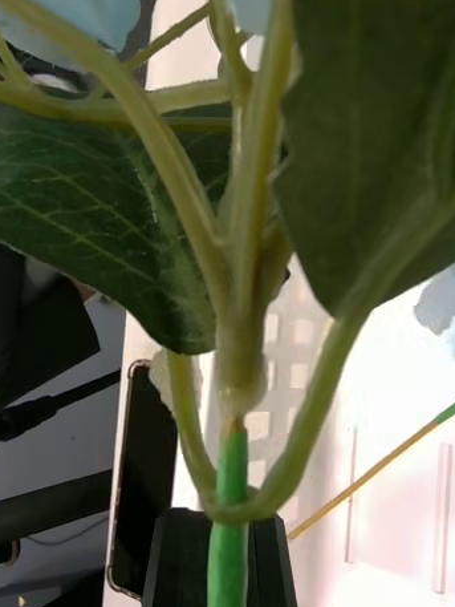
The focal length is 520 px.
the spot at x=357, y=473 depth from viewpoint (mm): 307
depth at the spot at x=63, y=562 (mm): 1552
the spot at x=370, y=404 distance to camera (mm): 311
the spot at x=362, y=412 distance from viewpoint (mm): 313
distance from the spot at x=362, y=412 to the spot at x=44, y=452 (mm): 1375
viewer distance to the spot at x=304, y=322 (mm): 322
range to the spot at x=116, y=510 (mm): 425
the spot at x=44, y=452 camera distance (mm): 1499
